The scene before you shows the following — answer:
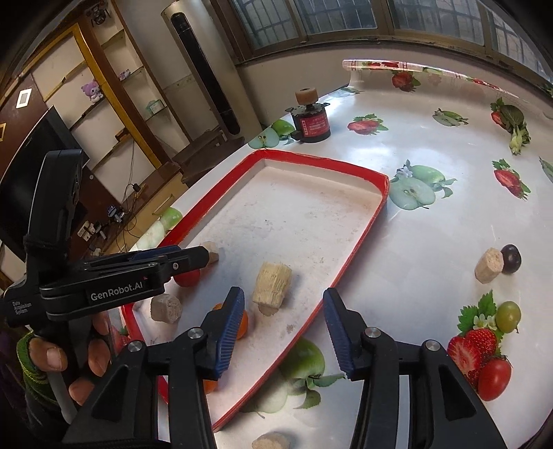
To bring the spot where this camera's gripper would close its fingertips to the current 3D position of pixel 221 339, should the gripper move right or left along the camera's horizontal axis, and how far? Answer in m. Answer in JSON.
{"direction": "left", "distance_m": 0.025}

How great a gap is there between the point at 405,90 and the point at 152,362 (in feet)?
2.021

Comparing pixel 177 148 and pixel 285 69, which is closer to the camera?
pixel 285 69

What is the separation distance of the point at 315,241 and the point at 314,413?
0.159m

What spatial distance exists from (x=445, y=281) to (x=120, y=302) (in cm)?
23.7

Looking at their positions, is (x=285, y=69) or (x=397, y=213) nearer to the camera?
(x=397, y=213)

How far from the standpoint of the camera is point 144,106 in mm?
1331

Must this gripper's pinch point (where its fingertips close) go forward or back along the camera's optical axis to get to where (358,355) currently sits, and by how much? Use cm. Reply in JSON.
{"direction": "back", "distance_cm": 6.2}

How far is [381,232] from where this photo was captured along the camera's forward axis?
195 mm

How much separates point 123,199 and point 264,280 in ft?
6.943

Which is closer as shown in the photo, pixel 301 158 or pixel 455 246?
pixel 455 246

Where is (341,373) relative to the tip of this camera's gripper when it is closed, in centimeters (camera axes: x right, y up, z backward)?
(4.5, -6.7, -0.5)

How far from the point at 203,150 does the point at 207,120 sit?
82.1 cm

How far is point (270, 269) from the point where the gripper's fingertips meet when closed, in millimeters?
50

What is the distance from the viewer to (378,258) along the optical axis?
7.10 inches

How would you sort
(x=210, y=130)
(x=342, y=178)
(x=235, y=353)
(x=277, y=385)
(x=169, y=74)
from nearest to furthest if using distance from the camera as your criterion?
(x=277, y=385) < (x=235, y=353) < (x=342, y=178) < (x=169, y=74) < (x=210, y=130)

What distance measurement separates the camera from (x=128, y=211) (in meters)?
1.452

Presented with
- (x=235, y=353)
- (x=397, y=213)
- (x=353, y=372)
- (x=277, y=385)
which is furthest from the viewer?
(x=397, y=213)

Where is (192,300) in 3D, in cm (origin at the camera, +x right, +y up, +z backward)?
(-9.8, -6.9, -21.2)

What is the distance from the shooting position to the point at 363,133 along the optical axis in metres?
0.306

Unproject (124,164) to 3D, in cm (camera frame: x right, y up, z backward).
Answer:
(-144.9, 67.6, -147.5)

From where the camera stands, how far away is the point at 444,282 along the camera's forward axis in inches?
5.66

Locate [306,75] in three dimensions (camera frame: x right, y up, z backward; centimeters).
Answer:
(18.4, 121.7, -124.4)

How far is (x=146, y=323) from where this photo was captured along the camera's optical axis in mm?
212

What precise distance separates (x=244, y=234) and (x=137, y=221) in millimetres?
1605

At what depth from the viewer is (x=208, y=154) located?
1.160 m

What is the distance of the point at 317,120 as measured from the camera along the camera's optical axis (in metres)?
0.298
